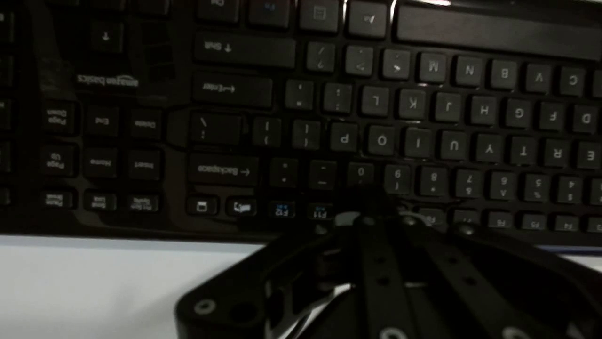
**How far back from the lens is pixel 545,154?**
18.0 cm.

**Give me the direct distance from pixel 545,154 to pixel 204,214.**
17.6 cm.

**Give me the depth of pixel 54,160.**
15.7 cm.

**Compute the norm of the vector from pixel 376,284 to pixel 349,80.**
11.0 cm.

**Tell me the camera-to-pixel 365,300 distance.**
8.0 cm.

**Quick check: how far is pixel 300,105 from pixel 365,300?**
10.7 cm.

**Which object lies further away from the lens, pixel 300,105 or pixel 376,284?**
Pixel 300,105.

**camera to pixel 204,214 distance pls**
16.5 cm.

